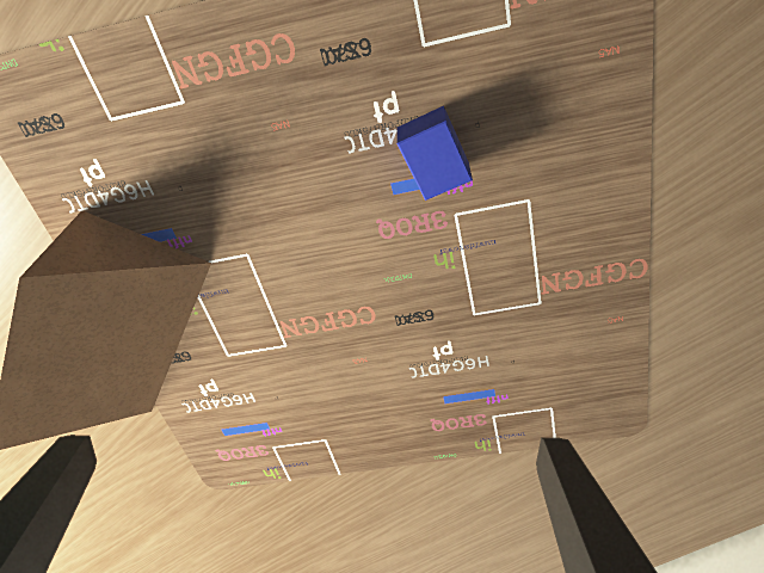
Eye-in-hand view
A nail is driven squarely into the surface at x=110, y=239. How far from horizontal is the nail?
0 degrees

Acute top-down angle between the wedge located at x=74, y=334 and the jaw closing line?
65 degrees

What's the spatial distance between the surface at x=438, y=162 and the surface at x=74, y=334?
20.7 cm

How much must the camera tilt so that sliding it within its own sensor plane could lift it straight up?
55 degrees

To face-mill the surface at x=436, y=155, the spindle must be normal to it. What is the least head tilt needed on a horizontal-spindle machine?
90 degrees

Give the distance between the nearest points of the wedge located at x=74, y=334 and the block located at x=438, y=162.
12.8 cm

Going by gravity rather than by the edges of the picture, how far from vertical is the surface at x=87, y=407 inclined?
48 degrees

